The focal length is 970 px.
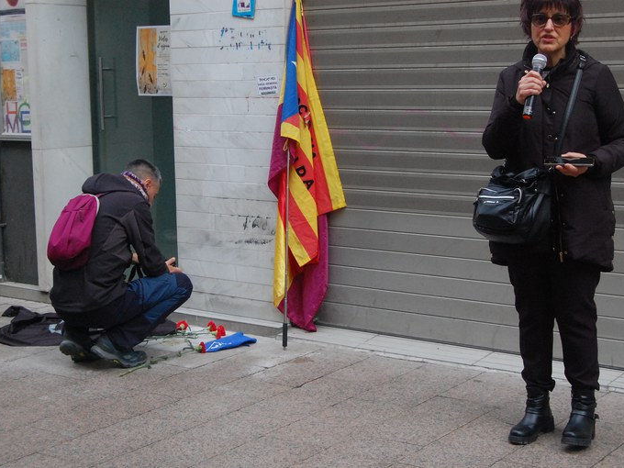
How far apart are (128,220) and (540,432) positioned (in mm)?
2908

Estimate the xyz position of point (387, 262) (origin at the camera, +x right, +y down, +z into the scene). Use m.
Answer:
(0.53, 0.20, 6.82)

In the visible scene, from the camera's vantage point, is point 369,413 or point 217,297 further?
point 217,297

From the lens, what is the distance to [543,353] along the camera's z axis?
189 inches

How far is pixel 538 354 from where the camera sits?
479 centimetres

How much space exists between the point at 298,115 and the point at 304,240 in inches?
35.3

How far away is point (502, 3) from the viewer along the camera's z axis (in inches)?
242

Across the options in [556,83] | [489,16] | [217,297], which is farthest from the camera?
[217,297]

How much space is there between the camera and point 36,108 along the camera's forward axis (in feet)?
26.9

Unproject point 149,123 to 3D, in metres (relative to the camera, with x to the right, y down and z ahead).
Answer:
(-1.42, -0.96, 8.42)

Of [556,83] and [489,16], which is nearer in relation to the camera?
[556,83]

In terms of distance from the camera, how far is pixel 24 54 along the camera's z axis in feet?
27.7

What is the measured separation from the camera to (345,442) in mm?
4901

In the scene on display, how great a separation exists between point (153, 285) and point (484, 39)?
2.69 metres

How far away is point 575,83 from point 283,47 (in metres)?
2.97

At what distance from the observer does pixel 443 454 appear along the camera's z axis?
4.68 meters

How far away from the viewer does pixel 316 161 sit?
7.00 m

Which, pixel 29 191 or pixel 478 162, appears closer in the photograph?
pixel 478 162

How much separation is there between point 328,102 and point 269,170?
0.65m

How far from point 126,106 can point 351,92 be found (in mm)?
2496

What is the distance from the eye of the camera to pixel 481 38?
6239mm

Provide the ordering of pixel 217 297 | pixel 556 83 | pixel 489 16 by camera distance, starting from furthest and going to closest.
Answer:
pixel 217 297
pixel 489 16
pixel 556 83

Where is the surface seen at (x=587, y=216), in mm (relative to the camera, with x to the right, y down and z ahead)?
(1285, -83, 4495)
